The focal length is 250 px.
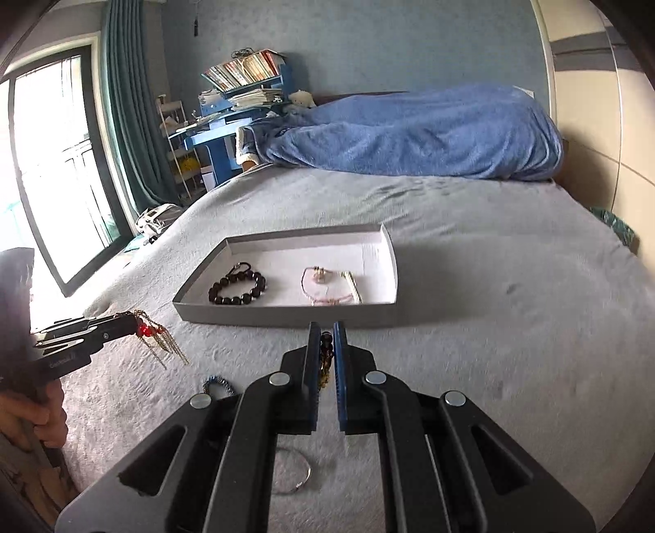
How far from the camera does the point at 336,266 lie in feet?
1.258

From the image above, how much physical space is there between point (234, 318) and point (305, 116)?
125.6 centimetres

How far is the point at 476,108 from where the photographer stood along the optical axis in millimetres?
696

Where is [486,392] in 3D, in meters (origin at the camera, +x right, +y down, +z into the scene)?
(0.152, 0.114, 0.179)

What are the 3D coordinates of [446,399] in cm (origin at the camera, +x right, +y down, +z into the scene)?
(3.9, 4.1, 6.6)

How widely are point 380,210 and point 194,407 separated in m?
0.537

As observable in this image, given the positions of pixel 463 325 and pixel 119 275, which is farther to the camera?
pixel 119 275

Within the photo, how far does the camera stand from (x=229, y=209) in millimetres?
693

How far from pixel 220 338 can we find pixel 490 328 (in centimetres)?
32.4

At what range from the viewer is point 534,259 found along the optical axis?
32.0 cm

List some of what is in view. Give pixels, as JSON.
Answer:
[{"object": "small blue beaded band", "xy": [219, 386]}]

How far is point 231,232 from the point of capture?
56.2cm

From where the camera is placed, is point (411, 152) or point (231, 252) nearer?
point (231, 252)

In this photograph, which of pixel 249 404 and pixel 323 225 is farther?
pixel 323 225

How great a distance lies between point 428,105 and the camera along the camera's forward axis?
2.819 ft

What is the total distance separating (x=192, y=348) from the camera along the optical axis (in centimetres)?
27.8

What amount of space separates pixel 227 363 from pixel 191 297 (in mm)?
141

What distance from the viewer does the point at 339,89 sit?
1.430 meters
